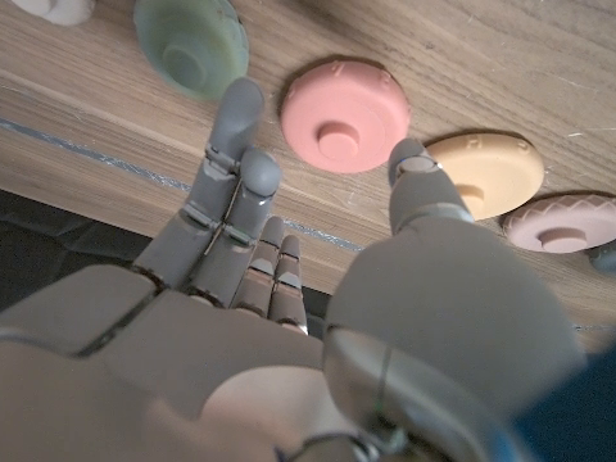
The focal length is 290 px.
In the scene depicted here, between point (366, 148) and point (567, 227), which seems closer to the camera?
point (366, 148)

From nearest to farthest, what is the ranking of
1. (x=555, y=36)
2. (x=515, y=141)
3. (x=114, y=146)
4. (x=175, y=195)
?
(x=555, y=36) < (x=515, y=141) < (x=114, y=146) < (x=175, y=195)

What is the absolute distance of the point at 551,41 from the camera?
0.152 meters

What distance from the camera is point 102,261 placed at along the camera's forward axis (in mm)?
468

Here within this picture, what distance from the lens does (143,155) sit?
0.280 meters

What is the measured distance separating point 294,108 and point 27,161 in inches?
14.94

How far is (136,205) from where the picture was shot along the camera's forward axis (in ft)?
1.294

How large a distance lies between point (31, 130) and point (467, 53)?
0.385m

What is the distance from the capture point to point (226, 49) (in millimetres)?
150

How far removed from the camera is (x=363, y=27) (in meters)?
0.153

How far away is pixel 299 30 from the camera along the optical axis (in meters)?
0.157

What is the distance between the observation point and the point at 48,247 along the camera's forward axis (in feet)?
1.443

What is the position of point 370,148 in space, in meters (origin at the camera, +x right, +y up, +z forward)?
(0.040, 0.050, 0.198)

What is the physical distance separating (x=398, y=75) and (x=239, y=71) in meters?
0.091

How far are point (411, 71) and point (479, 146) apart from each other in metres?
0.065

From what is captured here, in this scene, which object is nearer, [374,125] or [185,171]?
[374,125]

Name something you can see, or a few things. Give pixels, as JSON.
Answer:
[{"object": "green ring", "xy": [191, 41]}]

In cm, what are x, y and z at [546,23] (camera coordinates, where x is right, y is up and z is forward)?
(10.5, 8.5, 14.5)
